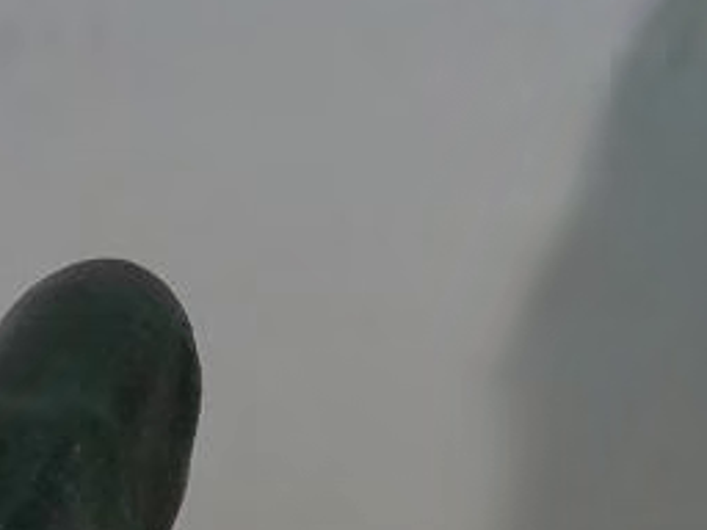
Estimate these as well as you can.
Compute the norm of the vector from point (462, 440) to point (506, 313).
(A) 11 centimetres
(B) 17 centimetres
(C) 4 centimetres
(D) 7 centimetres
(C)
Work out how far point (330, 133) is from the camera's viewpoint.
(A) 10 centimetres
(B) 40 centimetres
(C) 16 centimetres
(D) 25 centimetres
(D)
dist point (330, 133) to point (468, 476)?
(A) 19 centimetres
(B) 12 centimetres
(B)
the depth at point (528, 266)?
(A) 47 centimetres
(B) 80 centimetres
(C) 28 centimetres
(C)
distance from camera to point (23, 227)?
(A) 25 centimetres
(B) 104 centimetres
(C) 51 centimetres
(D) 12 centimetres
(A)
So how far away from us is point (429, 448) in this picture?
(A) 129 centimetres
(B) 63 centimetres
(C) 31 centimetres
(C)
